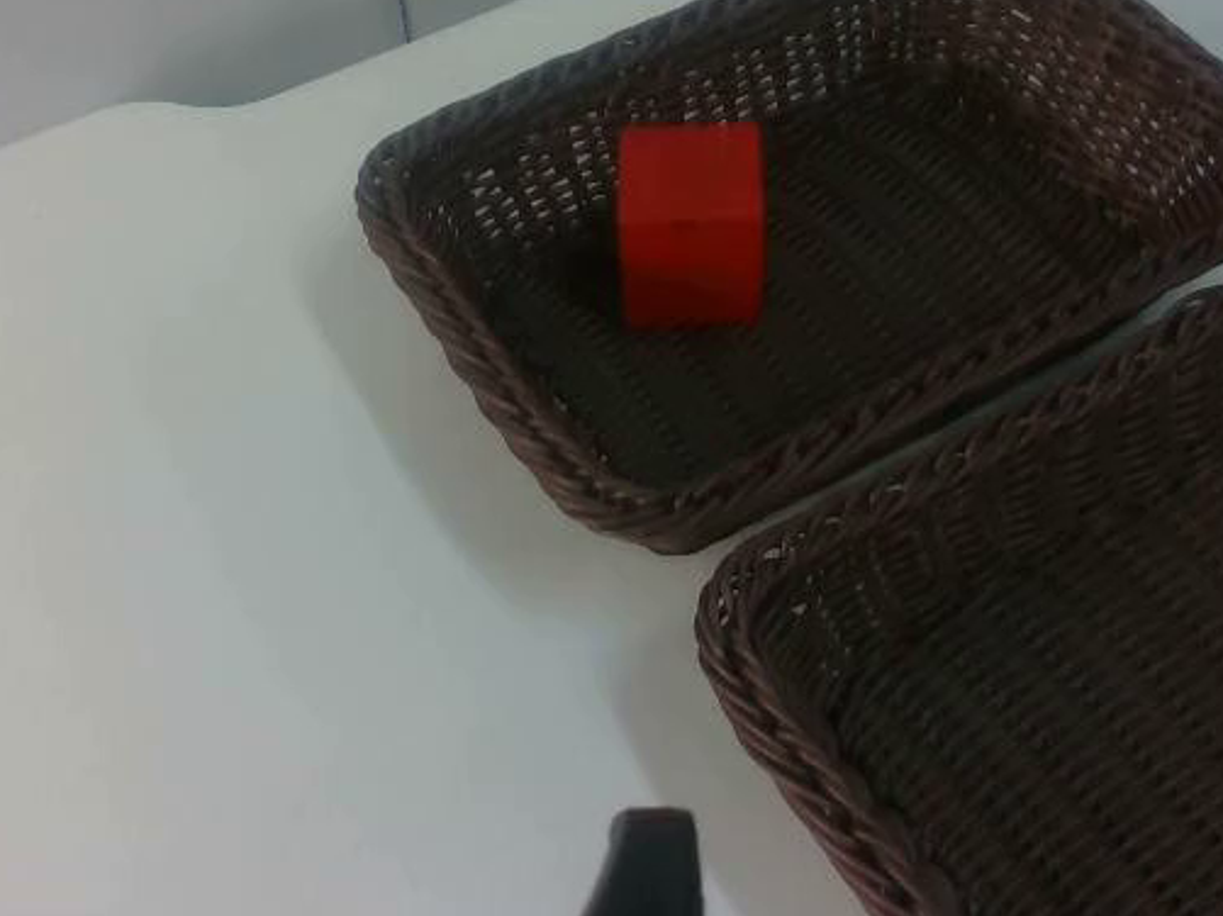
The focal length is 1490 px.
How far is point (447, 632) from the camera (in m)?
0.491
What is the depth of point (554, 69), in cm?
53.4
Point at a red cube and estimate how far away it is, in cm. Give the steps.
Location: (693, 179)
Edges: (688, 126), (693, 326)
Apparent span = sqrt((693 - 688)**2 + (326 - 126)**2) = 200 px
True span ~ 6.8 cm
Distance = focal length * true span / apparent span = 1490 * 6.8 / 200 = 50.7 cm
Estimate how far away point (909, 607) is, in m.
0.469
